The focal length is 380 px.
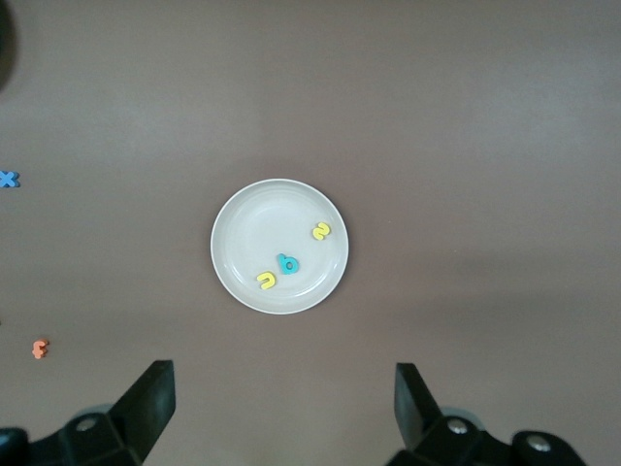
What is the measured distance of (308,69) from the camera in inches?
20.62

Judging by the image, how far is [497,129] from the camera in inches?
20.88

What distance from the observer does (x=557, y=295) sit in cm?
56.4

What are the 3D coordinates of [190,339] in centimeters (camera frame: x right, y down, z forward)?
(-19.3, 16.5, 59.0)

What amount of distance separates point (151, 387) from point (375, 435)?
572 millimetres

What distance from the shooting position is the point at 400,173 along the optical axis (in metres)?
0.543

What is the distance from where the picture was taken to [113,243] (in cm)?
56.9

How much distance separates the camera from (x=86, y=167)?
1.810 feet

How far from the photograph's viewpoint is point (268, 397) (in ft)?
1.974

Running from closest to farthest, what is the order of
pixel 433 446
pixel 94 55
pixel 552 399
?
pixel 433 446 → pixel 94 55 → pixel 552 399

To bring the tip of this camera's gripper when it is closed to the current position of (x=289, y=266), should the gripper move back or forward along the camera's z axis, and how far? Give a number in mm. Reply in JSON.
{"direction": "forward", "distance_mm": 396}

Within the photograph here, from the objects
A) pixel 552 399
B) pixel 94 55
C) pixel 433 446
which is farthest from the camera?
pixel 552 399

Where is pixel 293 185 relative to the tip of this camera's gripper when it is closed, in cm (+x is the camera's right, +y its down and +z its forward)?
(-1.7, -12.8, 36.8)

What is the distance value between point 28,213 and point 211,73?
0.350 metres

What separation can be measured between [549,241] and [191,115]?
55.6 centimetres

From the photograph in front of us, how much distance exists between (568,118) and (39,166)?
771 mm

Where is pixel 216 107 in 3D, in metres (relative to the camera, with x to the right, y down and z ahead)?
(-0.137, -0.182, 0.534)

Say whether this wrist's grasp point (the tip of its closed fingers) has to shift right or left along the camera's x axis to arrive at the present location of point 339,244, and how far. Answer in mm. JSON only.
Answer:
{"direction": "right", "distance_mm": 49}

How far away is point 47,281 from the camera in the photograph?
580 mm

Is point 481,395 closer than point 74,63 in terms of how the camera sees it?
No

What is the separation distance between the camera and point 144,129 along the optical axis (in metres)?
0.541

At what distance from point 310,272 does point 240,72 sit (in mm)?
303

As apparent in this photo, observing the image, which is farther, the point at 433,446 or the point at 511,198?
the point at 511,198

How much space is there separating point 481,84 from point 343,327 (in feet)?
1.327

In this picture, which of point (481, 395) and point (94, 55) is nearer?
point (94, 55)

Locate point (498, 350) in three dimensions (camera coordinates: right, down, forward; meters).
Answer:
(0.288, 0.181, 0.579)

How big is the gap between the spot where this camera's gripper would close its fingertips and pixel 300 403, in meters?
0.486
